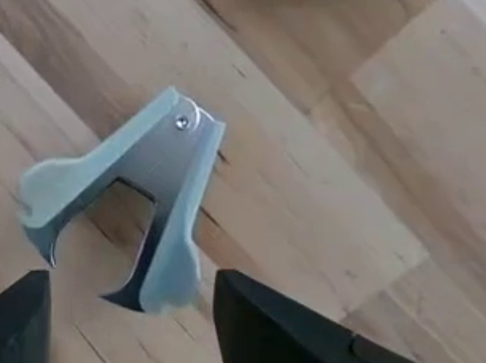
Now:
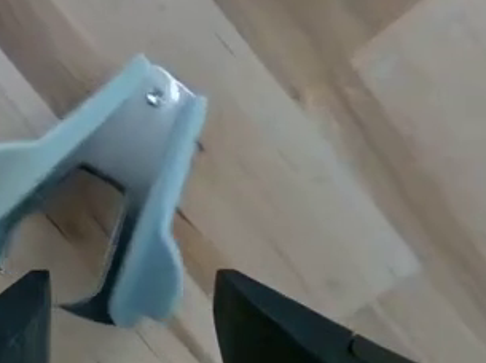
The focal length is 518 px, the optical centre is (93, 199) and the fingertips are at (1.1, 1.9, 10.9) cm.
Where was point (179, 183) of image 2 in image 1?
[200, 193]
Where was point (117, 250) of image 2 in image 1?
[145, 249]
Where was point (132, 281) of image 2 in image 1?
[158, 275]
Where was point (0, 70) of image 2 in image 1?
[50, 104]
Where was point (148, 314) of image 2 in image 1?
[173, 303]
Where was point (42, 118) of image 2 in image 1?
[86, 141]
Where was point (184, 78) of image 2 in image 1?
[205, 104]
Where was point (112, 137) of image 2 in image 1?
[144, 156]
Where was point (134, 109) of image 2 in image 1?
[163, 132]
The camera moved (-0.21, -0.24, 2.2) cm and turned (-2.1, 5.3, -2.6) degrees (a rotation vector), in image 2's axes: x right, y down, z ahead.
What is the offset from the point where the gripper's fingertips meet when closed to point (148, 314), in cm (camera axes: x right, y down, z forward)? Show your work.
Same point in image 1: (173, 303)
Lens distortion: small
Without the rotation = (173, 303) rotated by (2.1, -5.3, 2.6) degrees = (120, 285)
Shift in y = 285 - 314 = -29 px
Pixels from centre = 285 - 199 = 86 px
Depth = (focal length · move down - pixels from centre · move ahead) / shift = (518 · (-0.24) - 86 · 2.2) / (-29) = (-124.32 - 189.2) / (-29) = -313.52 / (-29) = 10.8 cm
Right of the camera = (x - centre x) · depth / focal length = (148 - 93) · 10.8 / 518 = 1.1 cm
Down from the camera = (y - centre y) · depth / focal length = (314 - 199) · 10.8 / 518 = 2.4 cm
From the fingertips = (right, down, depth) - fingertips = (1.1, 2.4, 10.8) - (1.1, 1.9, 10.9) = (0.0, 0.5, -0.1) cm
Between the fingers? yes
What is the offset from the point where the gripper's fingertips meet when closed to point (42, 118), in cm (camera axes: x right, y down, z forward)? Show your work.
Same point in image 1: (86, 141)
Lens distortion: small
Without the rotation = (86, 141) rotated by (2.1, -5.3, 2.6) degrees = (41, 120)
Shift in y = 120 - 118 = 2 px, too small to triangulate
Estimated depth ≈ 12.6 cm
Right of the camera = (x - centre x) · depth / focal length = (42 - 93) · 12.6 / 518 = -1.2 cm
Down from the camera = (y - centre y) · depth / focal length = (118 - 199) · 12.6 / 518 = -2.0 cm
From the fingertips = (right, down, depth) - fingertips = (-1.2, -2.0, 12.6) - (1.1, 1.9, 10.9) = (-2.3, -3.9, 1.7) cm
Between the fingers? no
